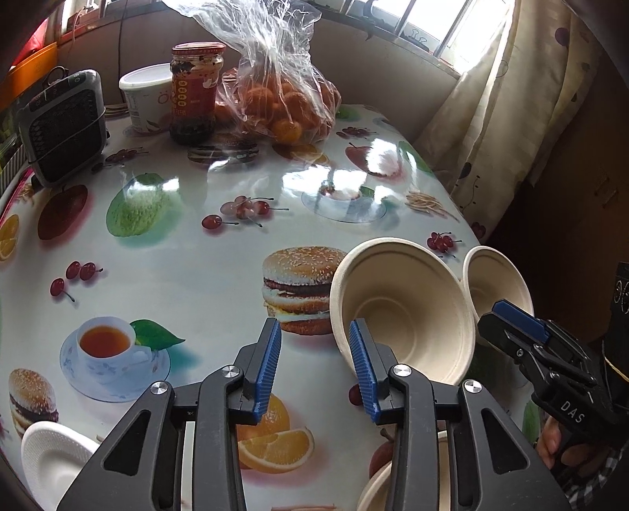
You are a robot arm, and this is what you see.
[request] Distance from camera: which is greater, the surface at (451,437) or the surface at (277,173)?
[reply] surface at (277,173)
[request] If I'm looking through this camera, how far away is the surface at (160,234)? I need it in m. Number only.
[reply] 0.187
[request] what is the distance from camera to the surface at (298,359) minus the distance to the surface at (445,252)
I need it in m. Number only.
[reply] -0.112
